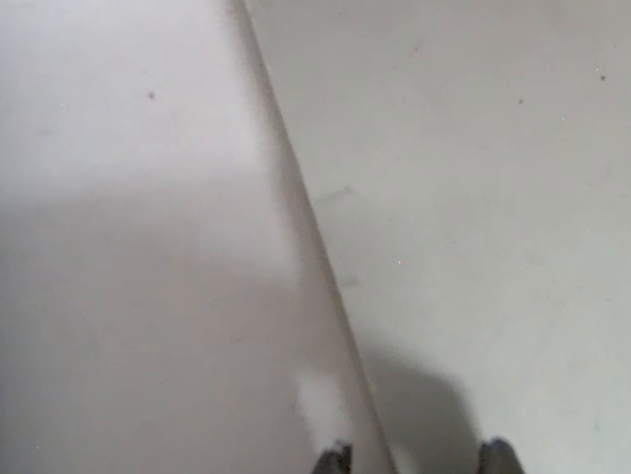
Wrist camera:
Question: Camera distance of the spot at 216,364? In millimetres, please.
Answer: 110 mm.

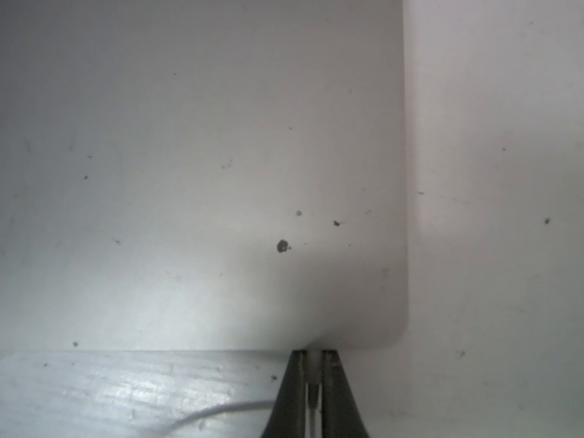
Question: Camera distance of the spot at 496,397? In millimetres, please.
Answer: 94 mm.

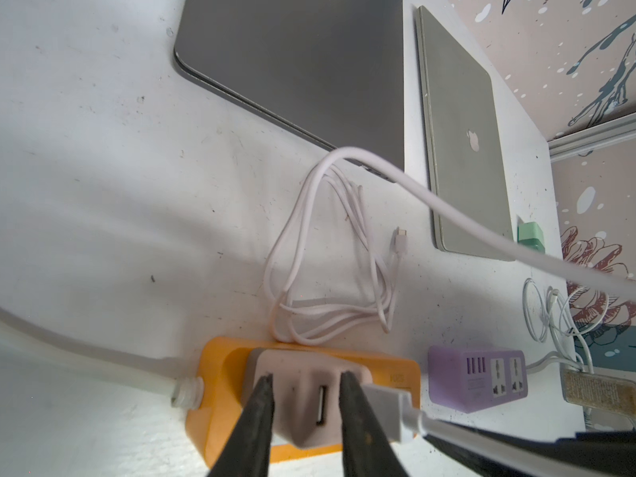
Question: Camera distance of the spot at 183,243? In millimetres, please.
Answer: 144 mm.

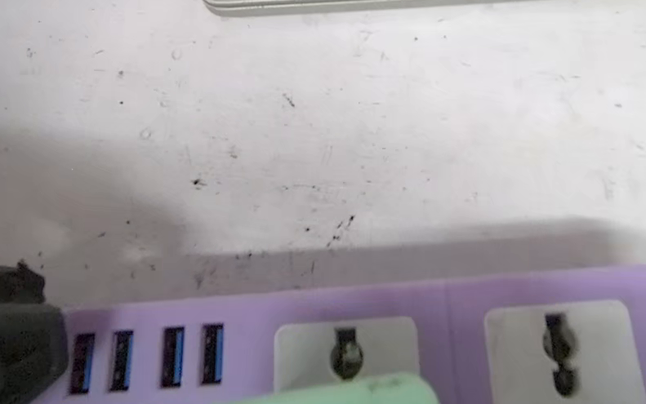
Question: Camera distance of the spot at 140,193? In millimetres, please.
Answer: 184 mm.

